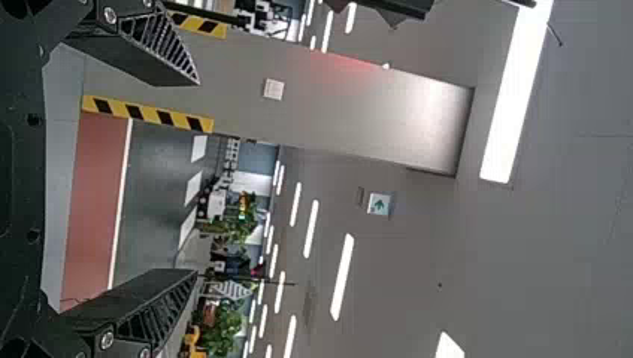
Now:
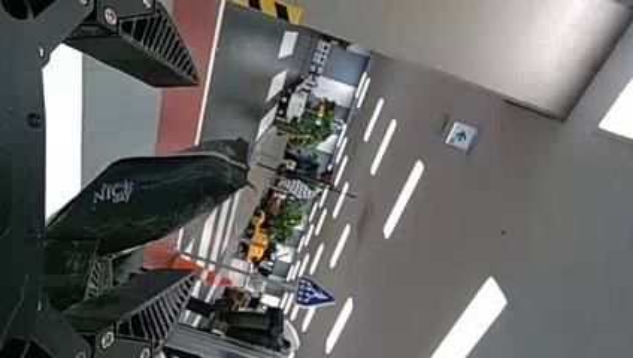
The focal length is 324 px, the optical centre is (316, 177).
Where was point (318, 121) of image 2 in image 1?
[242, 215]
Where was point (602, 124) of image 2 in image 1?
[482, 175]
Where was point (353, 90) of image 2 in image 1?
[269, 179]
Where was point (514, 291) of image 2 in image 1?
[467, 338]
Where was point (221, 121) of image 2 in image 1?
[139, 235]
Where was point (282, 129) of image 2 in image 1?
[205, 230]
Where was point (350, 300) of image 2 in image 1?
out of view
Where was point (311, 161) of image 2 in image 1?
[240, 257]
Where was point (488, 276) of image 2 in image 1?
[441, 332]
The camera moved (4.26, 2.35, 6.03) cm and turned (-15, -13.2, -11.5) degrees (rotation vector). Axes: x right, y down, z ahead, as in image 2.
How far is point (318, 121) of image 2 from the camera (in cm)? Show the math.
In image 1: (242, 215)
Lens distortion: small
Corrected for the turn = (242, 215) rotated by (15, 13.2, 11.5) degrees = (320, 122)
Parallax in x = 320 - 318 = 2 px, too small to triangulate
Depth ≈ 951.4 cm
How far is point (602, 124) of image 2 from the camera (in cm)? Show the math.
In image 1: (482, 175)
Lens distortion: small
Corrected for the turn = (482, 175) rotated by (15, 13.2, 11.5) degrees = (603, 130)
Parallax in y = 130 - 124 = 6 px, too small to triangulate
Depth ≈ 183.8 cm
